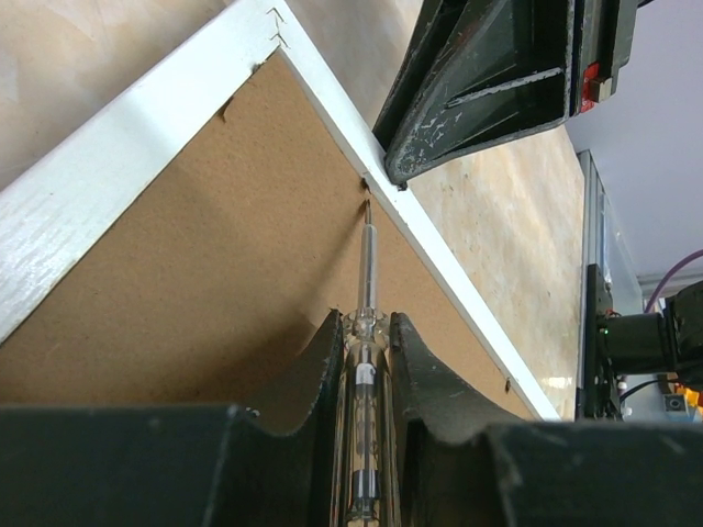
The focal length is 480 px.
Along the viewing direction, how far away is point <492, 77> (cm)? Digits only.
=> 18.6
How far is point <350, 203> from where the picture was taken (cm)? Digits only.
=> 18.1
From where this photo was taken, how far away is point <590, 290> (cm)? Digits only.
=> 52.3
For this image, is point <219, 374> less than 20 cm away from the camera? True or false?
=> True
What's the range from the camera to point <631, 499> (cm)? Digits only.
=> 3.0
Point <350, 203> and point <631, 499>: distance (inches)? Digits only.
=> 6.2
